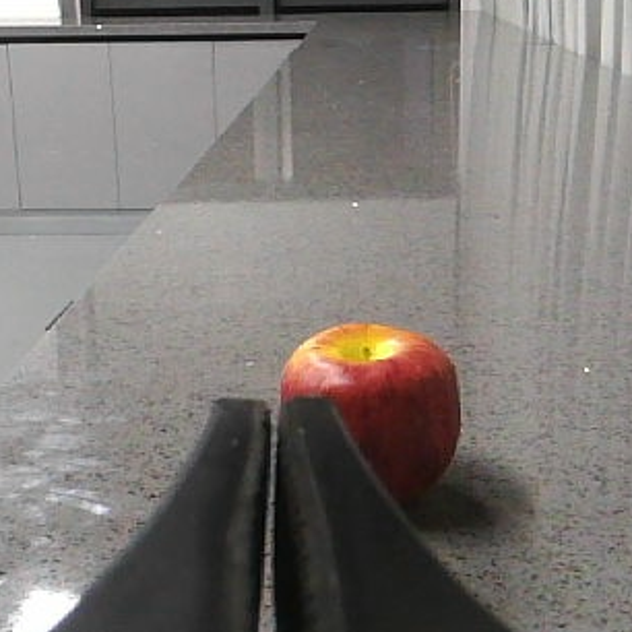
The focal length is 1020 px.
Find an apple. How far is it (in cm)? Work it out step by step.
Location: (389, 378)
Edge pixels: (316, 335), (452, 452)
Size in the image = √((452 - 316)² + (452 - 335)²) = 179 px
Actual size ≈ 6.9 cm
Distance = focal length · actual size / size in the image = 1020 · 6.9 / 179 = 39.3 cm
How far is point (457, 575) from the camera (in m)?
0.352
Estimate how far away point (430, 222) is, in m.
0.845
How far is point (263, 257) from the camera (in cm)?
75.2
